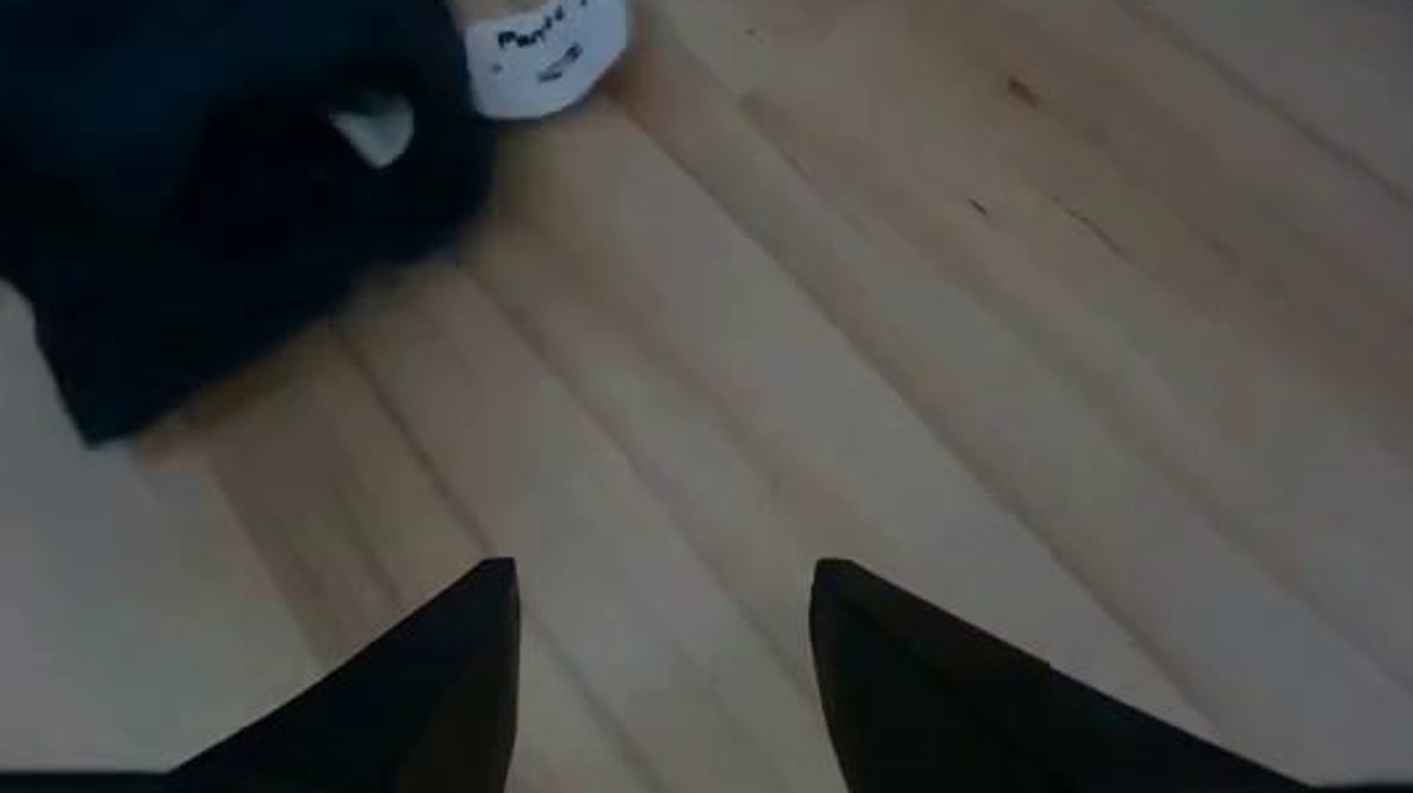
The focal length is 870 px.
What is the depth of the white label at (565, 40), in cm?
22.5
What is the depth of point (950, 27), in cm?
19.7
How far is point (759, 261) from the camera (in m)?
0.20
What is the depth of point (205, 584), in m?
0.22
